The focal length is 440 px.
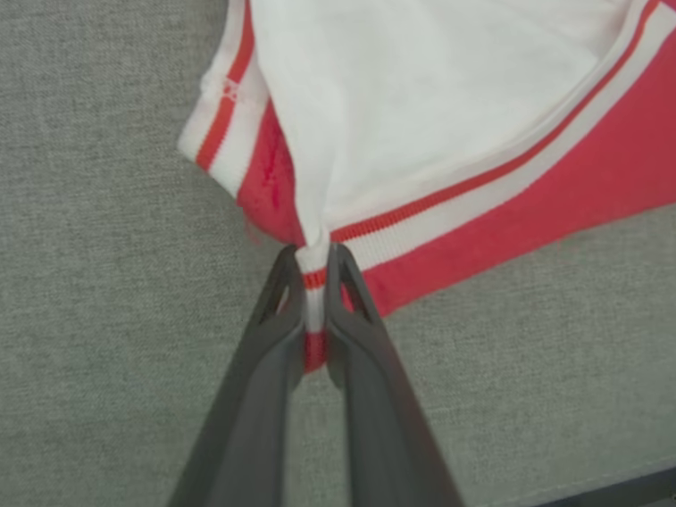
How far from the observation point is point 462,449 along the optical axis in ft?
0.501

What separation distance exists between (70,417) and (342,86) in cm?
12.9

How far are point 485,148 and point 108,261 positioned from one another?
0.392ft

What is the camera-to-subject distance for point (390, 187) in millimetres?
127

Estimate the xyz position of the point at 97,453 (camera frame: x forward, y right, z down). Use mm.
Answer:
(133, -75, 63)

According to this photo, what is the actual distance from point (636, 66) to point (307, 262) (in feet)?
0.446

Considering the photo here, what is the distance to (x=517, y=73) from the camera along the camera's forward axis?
0.445 ft

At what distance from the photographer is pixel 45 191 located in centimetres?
12.4

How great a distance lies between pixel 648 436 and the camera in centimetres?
16.5

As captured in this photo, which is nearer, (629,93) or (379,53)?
(379,53)

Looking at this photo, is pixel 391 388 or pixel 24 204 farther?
pixel 24 204

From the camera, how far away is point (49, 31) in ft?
0.400

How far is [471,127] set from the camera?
131 mm

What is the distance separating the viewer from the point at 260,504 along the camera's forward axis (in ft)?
0.184

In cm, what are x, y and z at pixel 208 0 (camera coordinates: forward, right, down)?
(12.9, -4.0, -8.0)

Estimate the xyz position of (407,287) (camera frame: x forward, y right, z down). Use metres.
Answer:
(0.138, 0.021, 0.010)

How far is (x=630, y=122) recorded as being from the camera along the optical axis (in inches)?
5.95

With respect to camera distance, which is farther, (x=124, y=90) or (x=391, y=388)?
(x=124, y=90)

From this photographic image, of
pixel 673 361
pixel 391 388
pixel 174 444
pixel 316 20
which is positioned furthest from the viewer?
pixel 673 361

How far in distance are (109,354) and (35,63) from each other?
9.3 centimetres

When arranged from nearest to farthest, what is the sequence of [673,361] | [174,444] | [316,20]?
1. [316,20]
2. [174,444]
3. [673,361]

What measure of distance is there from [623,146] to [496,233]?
2.17 inches
